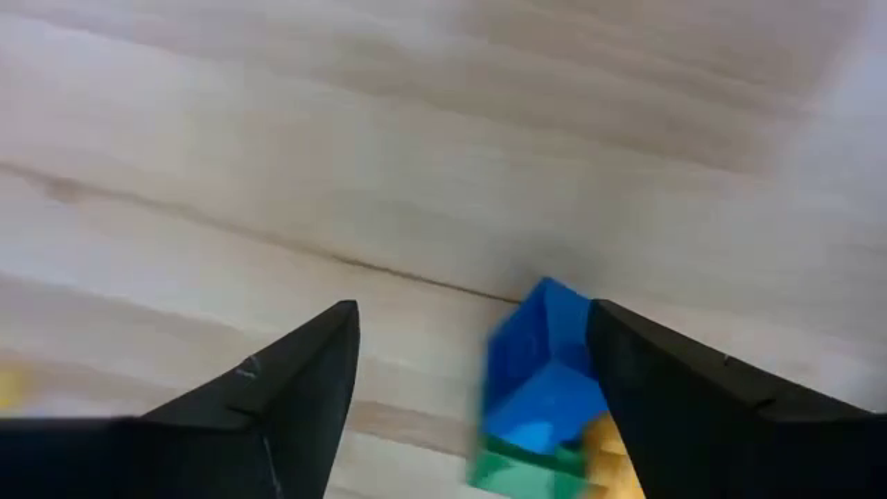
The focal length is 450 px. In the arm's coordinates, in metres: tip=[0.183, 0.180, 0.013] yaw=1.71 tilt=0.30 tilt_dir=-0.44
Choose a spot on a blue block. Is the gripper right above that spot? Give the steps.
Blue block: pixel (545, 368)
Going straight down, the gripper lands at: (493, 268)
Gap right in the image ~ 0.015 m
Gap up in the image ~ -0.004 m
Image right, in the arm's axes = (cos(yaw), sin(yaw)) = (cos(1.71), sin(1.71)) = (-0.139, 0.990)
Image up, in the arm's axes = (-sin(yaw), cos(yaw)) = (-0.990, -0.139)
Move = gap right * image right + gap up * image up = 0.015 * (-0.139, 0.990) + (-0.004) * (-0.990, -0.139) = (0.002, 0.015) m
Target = tip + move = (0.183, 0.180) + (0.002, 0.015) = (0.185, 0.195) m
Length of the move = sqrt(0.002**2 + 0.015**2) = 0.015 m
Lined up (within 0.02 m)? 0.015 < 0.02, so yes
